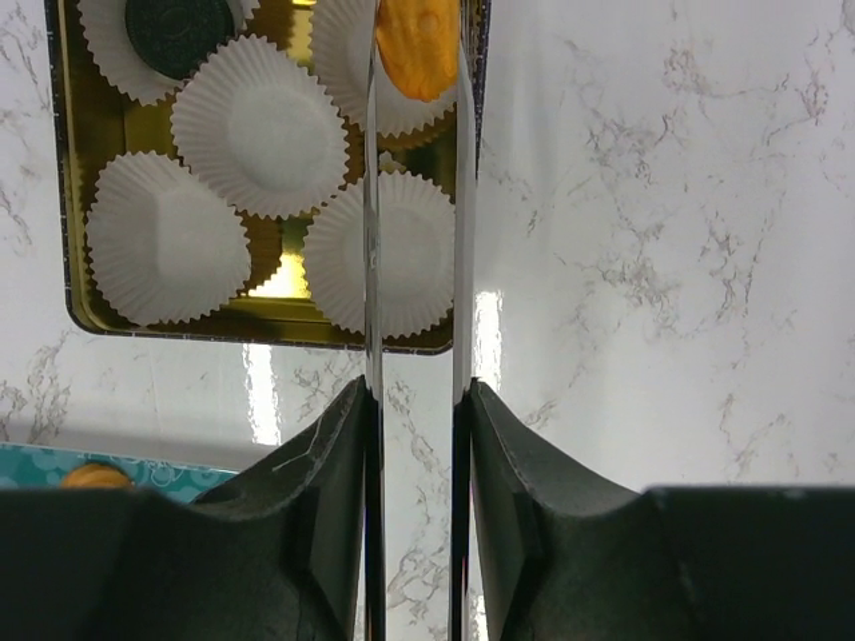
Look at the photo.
Input: If a tool must reach the black cookie at (179, 28) from the side not facing the white paper cup at (401, 255), is that left or right, from the camera's view?
Output: Left.
Input: Suppose a pointer is wrongly resting on the white paper cup at (401, 255) instead of the black cookie at (179, 28). To fix it, should it slide left or right in the picture?
Output: Left.
Input: In top-left-origin pixel coordinates, would checking whether the y of the black cookie at (179, 28) exceeds the y of the white paper cup at (401, 255) return true?
Output: No.
